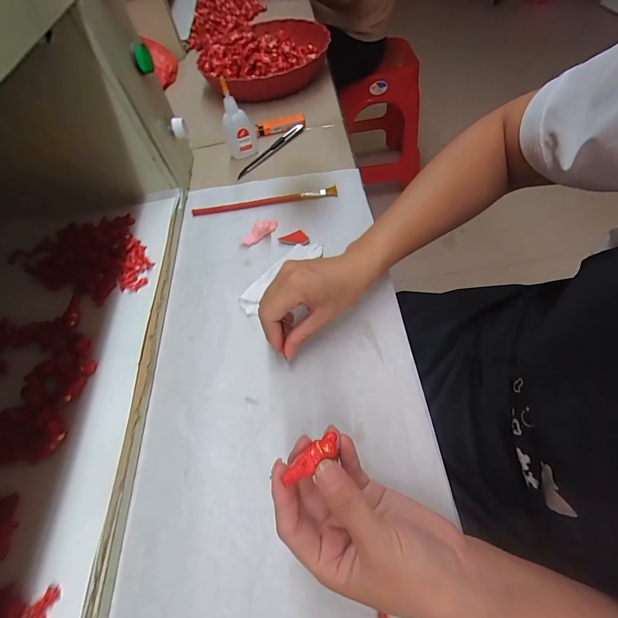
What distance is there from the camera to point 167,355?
0.327 metres

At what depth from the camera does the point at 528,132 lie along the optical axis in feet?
0.897

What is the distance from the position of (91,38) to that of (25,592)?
44.9cm

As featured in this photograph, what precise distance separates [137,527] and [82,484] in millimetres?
57

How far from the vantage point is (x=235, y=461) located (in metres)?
0.266

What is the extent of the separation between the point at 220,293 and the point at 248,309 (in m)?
0.041

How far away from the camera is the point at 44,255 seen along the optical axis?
0.390 m

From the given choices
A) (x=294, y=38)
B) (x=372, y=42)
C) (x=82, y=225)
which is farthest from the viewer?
(x=372, y=42)

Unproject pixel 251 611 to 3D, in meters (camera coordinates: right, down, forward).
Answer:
(-0.039, 0.205, 0.215)

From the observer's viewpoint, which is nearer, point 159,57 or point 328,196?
point 328,196

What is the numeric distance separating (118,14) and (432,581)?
54.8 cm

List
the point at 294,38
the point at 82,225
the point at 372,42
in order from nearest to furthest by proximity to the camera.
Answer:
the point at 82,225 < the point at 294,38 < the point at 372,42

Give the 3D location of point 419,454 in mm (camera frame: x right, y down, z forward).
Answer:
(87, 115, 251)

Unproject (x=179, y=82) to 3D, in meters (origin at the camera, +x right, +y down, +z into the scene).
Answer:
(-0.235, -0.413, 0.580)

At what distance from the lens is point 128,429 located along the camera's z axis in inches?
10.81

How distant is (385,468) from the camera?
0.824 feet

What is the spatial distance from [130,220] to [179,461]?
0.302 m

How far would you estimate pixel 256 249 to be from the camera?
1.270 feet

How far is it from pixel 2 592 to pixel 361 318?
13.20 inches

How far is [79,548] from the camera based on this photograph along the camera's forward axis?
22.9 cm

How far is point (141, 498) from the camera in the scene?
25.5 centimetres

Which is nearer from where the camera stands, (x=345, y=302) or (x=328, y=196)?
(x=345, y=302)

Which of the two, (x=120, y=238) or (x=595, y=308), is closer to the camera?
(x=595, y=308)
